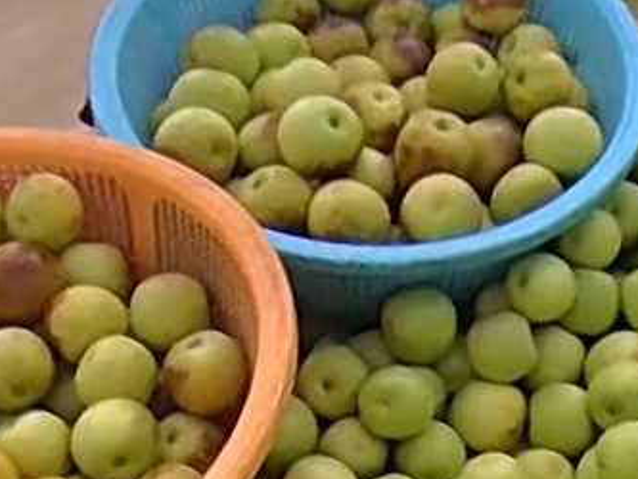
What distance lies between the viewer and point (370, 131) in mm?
565

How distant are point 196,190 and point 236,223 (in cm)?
3.1

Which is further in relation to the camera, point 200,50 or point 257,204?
point 200,50

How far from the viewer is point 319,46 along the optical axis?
2.148ft

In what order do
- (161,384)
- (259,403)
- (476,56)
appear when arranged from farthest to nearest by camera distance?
(476,56), (161,384), (259,403)

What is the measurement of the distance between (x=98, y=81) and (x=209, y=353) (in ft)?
0.557

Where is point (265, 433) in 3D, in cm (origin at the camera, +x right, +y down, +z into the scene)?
(-1.9, 6.9, 42.6)

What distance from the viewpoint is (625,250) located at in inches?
22.62

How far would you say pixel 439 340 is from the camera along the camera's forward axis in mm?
537

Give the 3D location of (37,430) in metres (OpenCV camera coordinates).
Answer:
(-0.108, 0.074, 0.476)

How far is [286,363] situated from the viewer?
441mm

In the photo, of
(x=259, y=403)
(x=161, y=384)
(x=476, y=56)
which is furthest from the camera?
(x=476, y=56)

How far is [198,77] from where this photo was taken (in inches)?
23.16

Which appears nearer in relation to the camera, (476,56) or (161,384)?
(161,384)

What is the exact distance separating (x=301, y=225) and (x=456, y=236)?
6.8 cm

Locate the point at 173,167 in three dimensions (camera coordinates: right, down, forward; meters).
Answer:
(-0.060, -0.030, 0.523)

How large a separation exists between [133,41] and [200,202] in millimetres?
142

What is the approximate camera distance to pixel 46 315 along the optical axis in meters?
0.518

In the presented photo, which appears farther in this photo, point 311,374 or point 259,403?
point 311,374

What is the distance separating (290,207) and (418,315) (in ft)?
0.242

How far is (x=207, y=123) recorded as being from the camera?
0.558 m

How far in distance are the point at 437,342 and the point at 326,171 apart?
9.1cm

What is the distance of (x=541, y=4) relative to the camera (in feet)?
2.159
